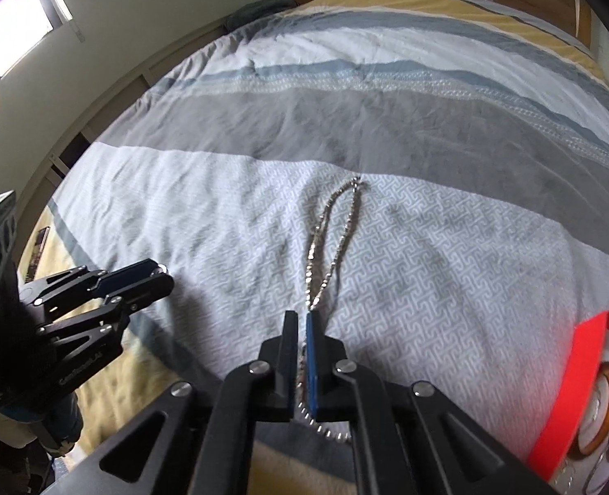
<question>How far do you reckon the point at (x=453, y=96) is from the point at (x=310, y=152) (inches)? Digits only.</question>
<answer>7.5</answer>
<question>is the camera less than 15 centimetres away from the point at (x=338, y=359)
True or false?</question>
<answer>true</answer>
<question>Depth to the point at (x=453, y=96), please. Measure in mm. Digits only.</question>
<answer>218</answer>
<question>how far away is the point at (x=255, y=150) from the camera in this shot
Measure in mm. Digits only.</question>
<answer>245</answer>
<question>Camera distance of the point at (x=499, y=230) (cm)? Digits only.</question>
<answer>13.7</answer>
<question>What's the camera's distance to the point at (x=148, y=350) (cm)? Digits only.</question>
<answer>16.2</answer>
